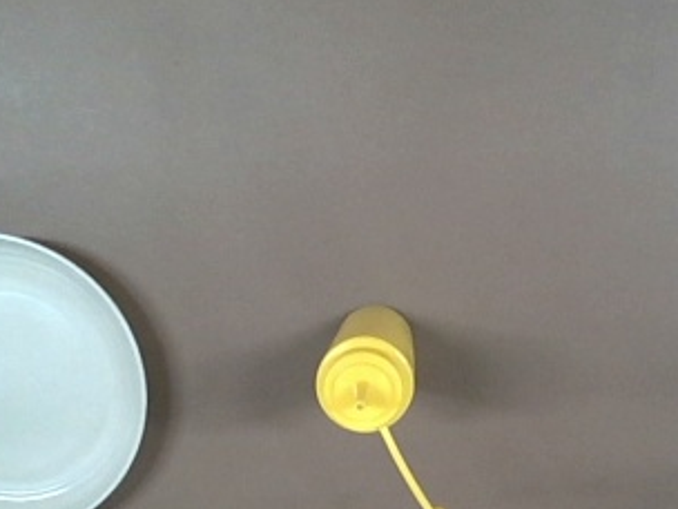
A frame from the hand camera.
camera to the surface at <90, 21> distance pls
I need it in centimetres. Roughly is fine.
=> Roughly 55 cm.
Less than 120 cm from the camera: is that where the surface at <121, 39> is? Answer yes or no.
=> yes
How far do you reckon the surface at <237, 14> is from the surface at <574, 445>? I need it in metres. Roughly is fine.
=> Roughly 0.34 m in a straight line.
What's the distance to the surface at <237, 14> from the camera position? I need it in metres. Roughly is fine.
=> It's 0.55 m away.
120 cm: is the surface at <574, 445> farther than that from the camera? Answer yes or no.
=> no
